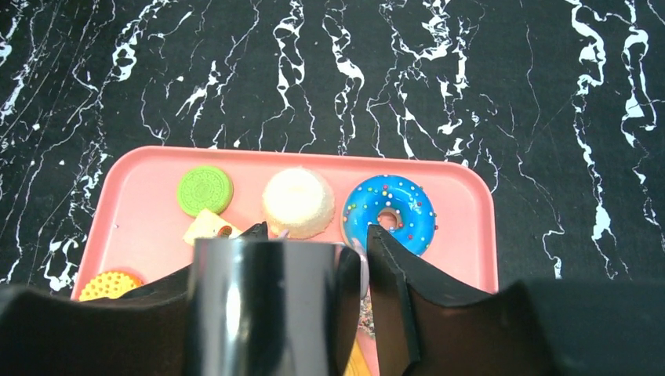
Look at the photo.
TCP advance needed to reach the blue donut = 7.0 centimetres
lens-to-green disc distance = 27.2 centimetres
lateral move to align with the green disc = 9.2 centimetres left
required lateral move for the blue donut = right
